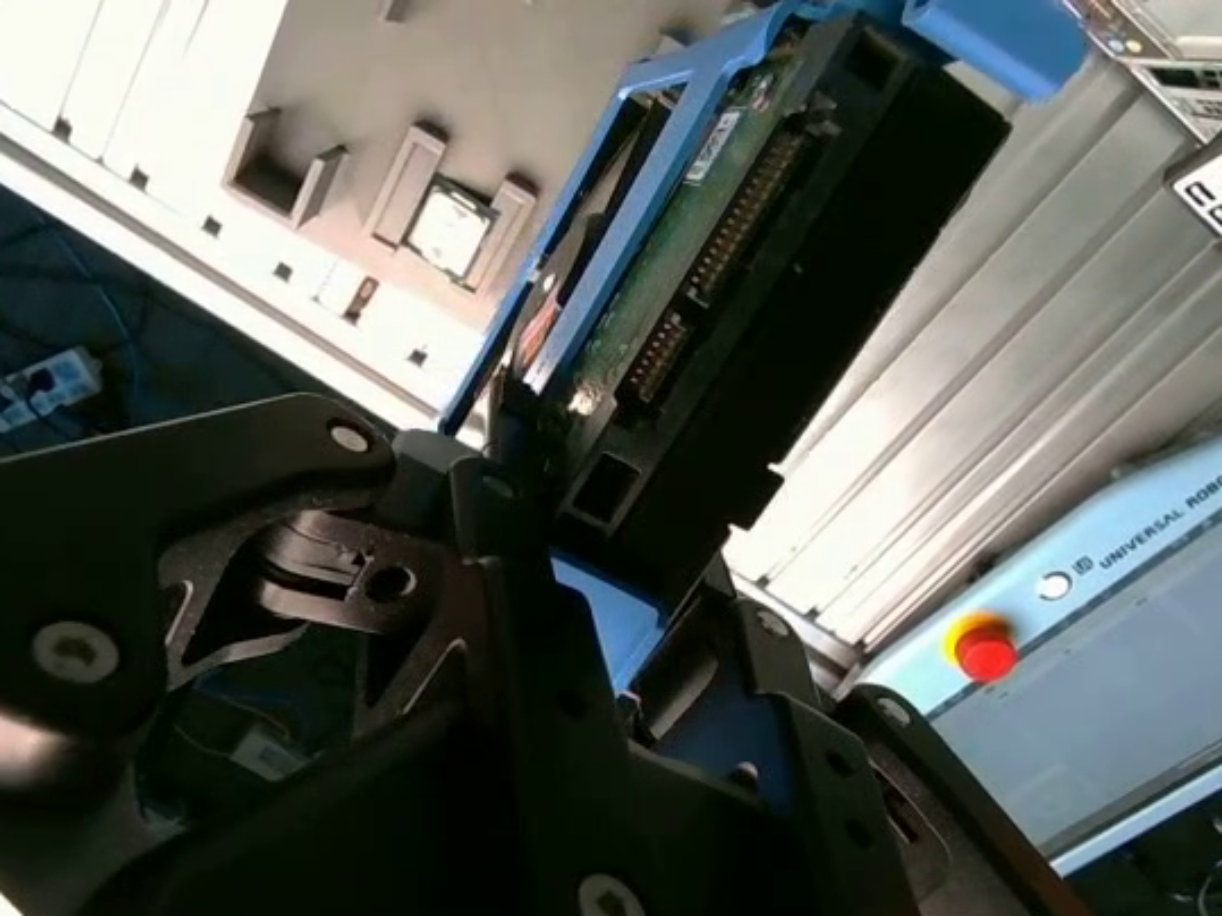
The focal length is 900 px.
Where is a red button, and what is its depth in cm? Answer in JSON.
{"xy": [985, 651], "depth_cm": 48.1}
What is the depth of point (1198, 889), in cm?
170.3
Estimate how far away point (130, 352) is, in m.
1.301
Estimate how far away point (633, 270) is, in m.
0.147
